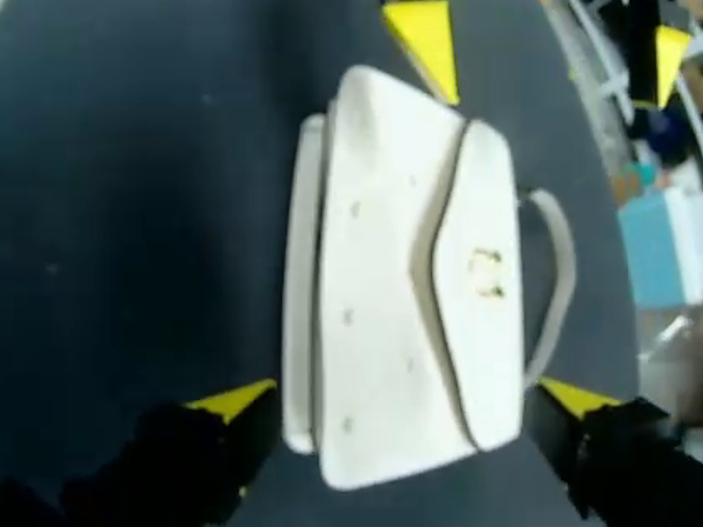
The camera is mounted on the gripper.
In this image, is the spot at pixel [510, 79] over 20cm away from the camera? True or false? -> True
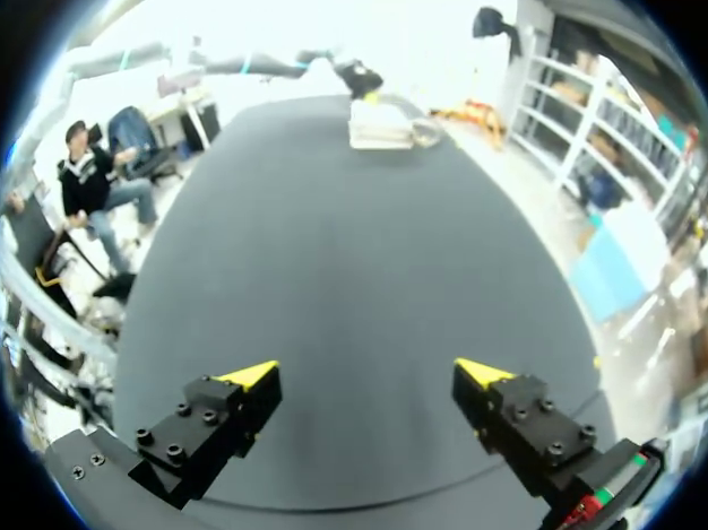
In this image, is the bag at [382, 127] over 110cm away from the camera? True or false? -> False
